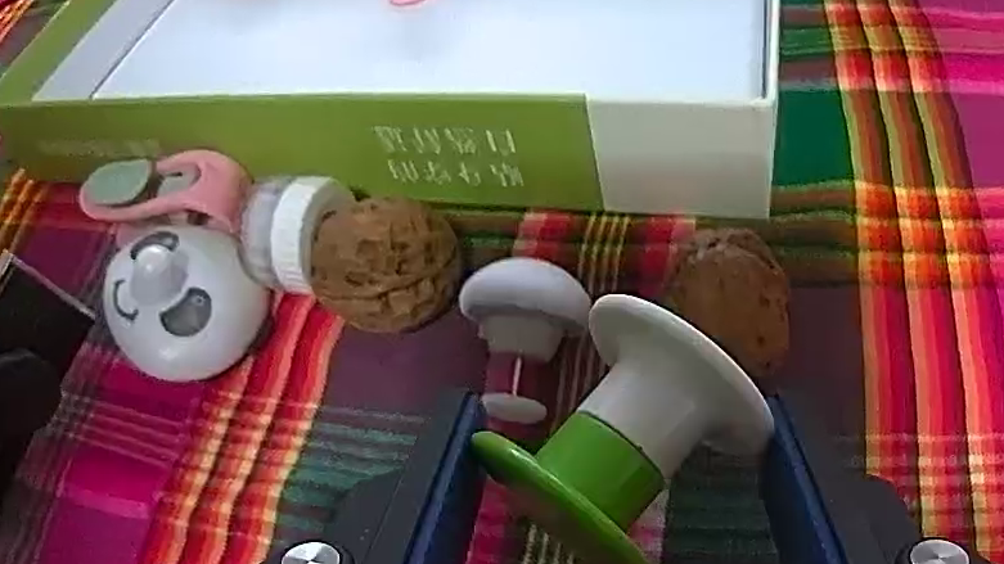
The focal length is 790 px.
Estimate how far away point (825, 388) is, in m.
0.147
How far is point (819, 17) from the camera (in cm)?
22.4
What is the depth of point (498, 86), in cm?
21.8
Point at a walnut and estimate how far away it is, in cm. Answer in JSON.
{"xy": [379, 275], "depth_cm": 15.0}
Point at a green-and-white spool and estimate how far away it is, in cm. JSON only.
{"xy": [621, 442], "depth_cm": 10.4}
